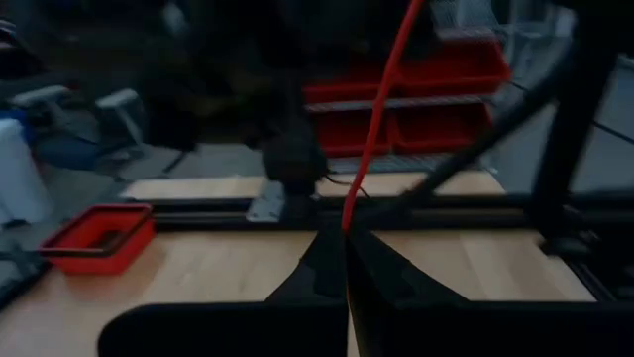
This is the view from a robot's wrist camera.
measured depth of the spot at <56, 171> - 265.4 centimeters.
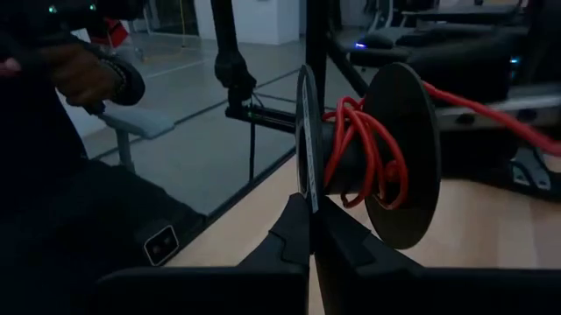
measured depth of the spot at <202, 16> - 530.0 centimeters.
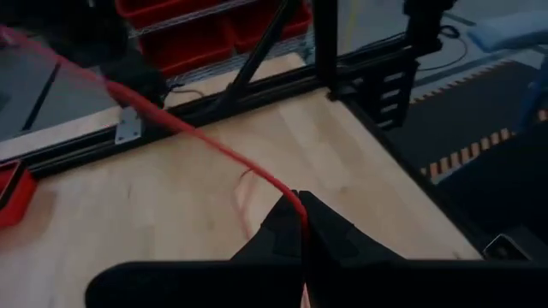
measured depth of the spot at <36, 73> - 283.4 centimeters.
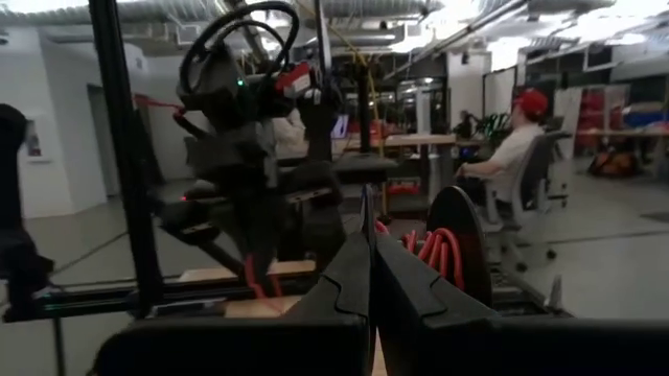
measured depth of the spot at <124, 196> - 62.9 centimeters.
